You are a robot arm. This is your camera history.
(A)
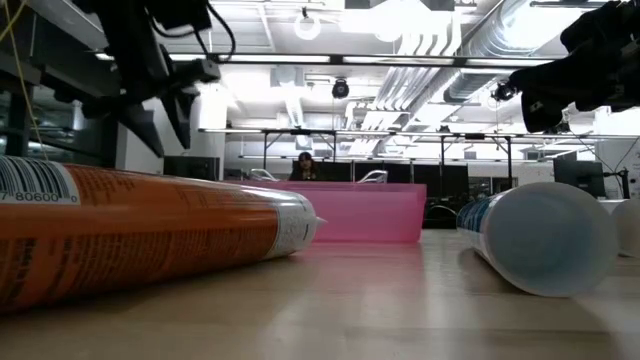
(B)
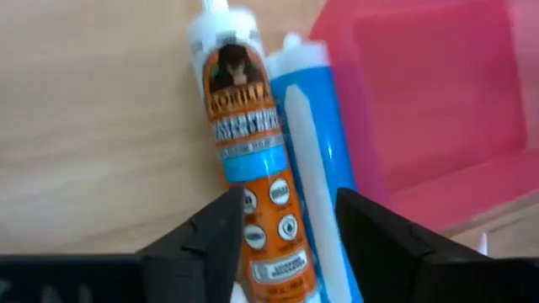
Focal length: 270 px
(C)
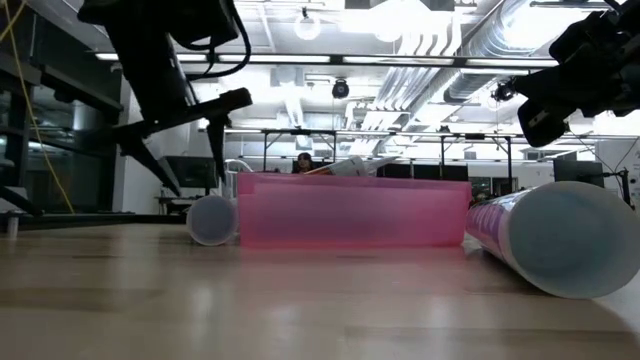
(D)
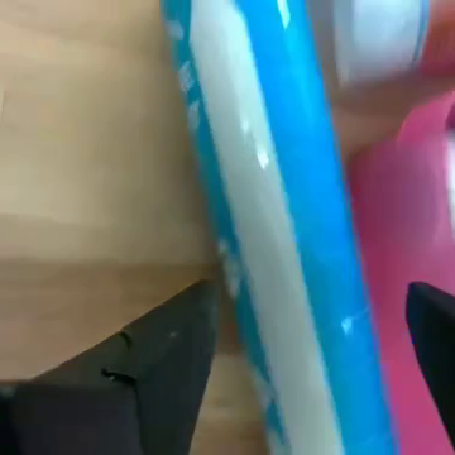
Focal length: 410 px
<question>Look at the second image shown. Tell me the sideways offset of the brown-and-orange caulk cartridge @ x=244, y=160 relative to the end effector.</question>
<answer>Left 27 mm.</answer>
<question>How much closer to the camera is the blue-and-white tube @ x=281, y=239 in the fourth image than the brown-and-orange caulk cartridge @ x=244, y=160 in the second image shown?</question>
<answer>64 mm.</answer>
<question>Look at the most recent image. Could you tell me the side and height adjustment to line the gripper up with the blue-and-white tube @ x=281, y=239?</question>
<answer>Left 11 mm, up 16 mm.</answer>
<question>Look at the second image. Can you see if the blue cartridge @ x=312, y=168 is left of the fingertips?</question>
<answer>No.</answer>
